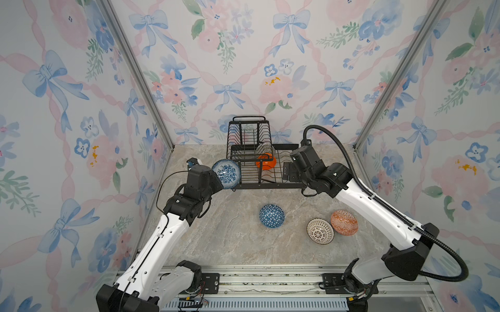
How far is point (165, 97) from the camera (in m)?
1.004
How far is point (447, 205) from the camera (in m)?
0.678
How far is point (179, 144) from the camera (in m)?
1.249
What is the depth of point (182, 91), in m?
0.978
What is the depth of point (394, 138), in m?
0.931
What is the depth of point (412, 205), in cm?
83.4
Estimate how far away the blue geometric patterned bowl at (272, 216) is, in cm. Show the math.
True size: about 11.8 cm
Opposite edges: (259, 216), (285, 216)
Apparent size = 285 - 259 = 26 px
Focal length: about 190 px
Depth = focal length * true size / apparent size = 190 * 11.8 / 26 = 86.2 cm
